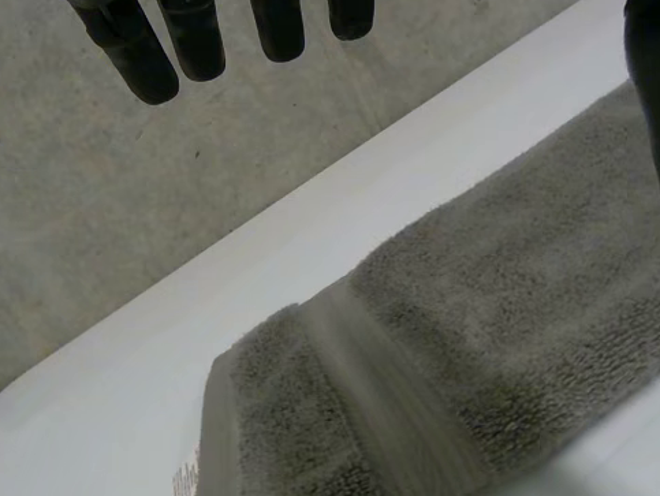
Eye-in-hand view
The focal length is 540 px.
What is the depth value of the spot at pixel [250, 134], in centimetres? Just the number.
65.1

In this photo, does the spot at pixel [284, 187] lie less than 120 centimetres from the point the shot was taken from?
yes

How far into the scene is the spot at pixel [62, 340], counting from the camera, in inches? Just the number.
25.3

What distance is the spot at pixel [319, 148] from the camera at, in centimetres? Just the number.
68.1

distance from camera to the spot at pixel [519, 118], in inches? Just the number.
19.8

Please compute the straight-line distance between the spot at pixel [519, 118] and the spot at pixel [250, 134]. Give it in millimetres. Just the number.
315

